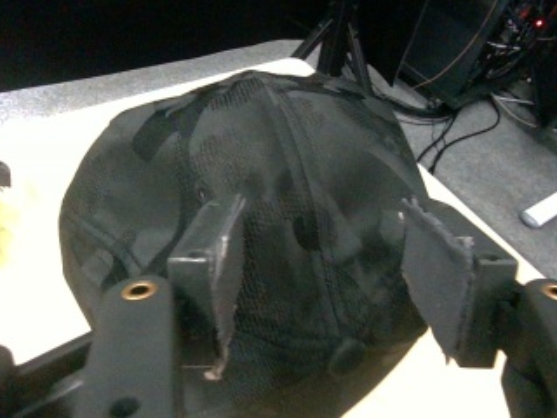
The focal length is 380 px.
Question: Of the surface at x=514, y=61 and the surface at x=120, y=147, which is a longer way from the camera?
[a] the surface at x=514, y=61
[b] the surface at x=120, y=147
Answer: [a]

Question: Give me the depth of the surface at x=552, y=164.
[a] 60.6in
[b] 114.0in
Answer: [a]

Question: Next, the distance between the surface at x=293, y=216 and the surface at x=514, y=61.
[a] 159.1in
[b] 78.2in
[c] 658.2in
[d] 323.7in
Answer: [b]

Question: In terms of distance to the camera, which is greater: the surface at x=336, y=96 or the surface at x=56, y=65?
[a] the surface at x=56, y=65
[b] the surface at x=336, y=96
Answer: [a]

